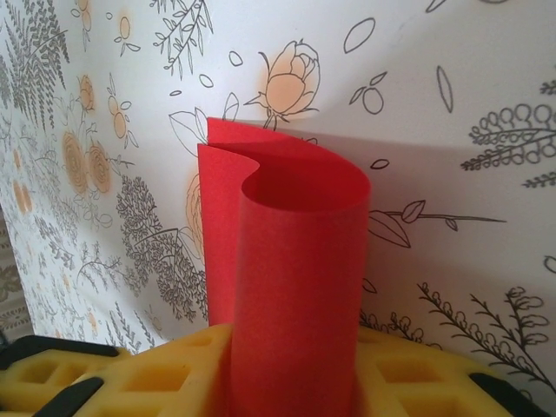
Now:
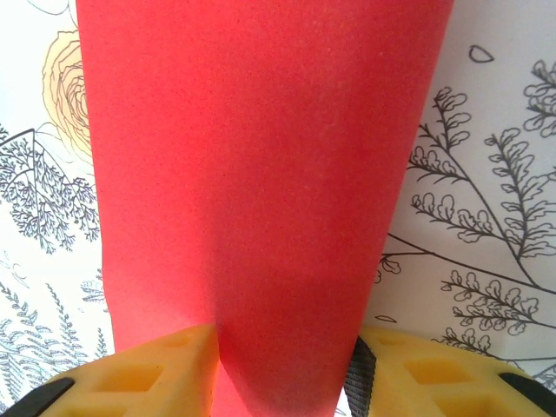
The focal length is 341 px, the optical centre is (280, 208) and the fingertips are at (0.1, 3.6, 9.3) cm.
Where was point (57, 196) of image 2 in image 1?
[187, 280]
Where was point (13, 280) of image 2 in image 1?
[152, 328]
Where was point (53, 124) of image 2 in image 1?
[190, 229]
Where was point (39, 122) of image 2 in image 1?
[181, 225]
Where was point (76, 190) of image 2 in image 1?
[199, 279]
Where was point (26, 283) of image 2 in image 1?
[160, 334]
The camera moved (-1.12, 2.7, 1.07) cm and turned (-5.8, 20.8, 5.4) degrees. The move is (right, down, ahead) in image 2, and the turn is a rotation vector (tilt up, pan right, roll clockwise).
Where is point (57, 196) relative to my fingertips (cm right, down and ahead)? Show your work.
Match in image 1: (187, 280)
Lens distortion: small
With the camera's turn undone = (187, 280) rotated by (5.8, -20.8, -5.4) degrees = (43, 270)
Disparity in y = 270 - 196 = 74 px
Pixels from centre = 270 - 208 = 62 px
Depth = (focal length * move down - pixels from centre * move ahead) / disparity = (341 * 2.7 - 62 * 1.07) / 74 = (920.7 - 66.34) / 74 = 854.36 / 74 = 11.5 cm
Right of the camera = (x - centre x) * depth / focal length = (57 - 280) * 11.5 / 341 = -7.5 cm
Down from the camera = (y - centre y) * depth / focal length = (196 - 208) * 11.5 / 341 = -0.4 cm
From the fingertips = (right, down, depth) - fingertips = (-7.5, -0.4, 11.5) - (0.1, 3.6, 9.3) = (-7.6, -4.0, 2.2) cm
If I closed now, would that point be between the fingertips? no
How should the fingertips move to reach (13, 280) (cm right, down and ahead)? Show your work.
Match in image 1: (152, 328)
Lens distortion: small
With the camera's turn undone = (152, 328) rotated by (5.8, -20.8, -5.4) degrees = (3, 333)
Disparity in y = 333 - 280 = 53 px
Pixels from centre = 333 - 208 = 125 px
Depth = (focal length * move down - pixels from centre * move ahead) / disparity = (341 * 2.7 - 125 * 1.07) / 53 = (920.7 - 133.75) / 53 = 786.95 / 53 = 14.8 cm
Right of the camera ≈ -11.8 cm
Down from the camera ≈ 3.2 cm
From the fingertips = (right, down, depth) - fingertips = (-11.8, 3.2, 14.8) - (0.1, 3.6, 9.3) = (-11.9, -0.4, 5.5) cm
If I closed now, would that point be between the fingertips? no
